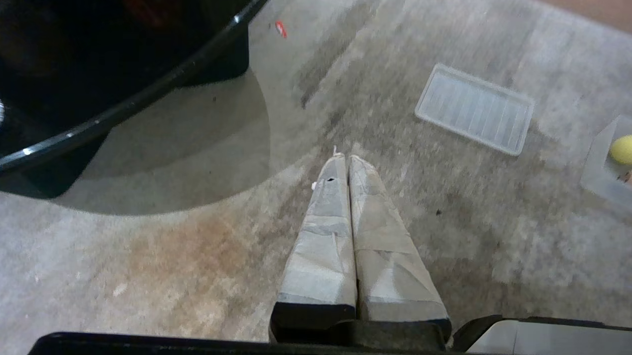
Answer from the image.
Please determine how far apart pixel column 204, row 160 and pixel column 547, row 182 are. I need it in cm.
Approx. 81.3 cm
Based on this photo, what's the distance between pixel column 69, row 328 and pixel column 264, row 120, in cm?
Approx. 58.2 cm
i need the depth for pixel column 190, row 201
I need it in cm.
Approx. 72.8 cm
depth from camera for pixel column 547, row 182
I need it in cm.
Approx. 76.1 cm
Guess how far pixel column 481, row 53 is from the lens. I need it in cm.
Approx. 92.2 cm
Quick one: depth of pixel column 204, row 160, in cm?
Approx. 77.0 cm
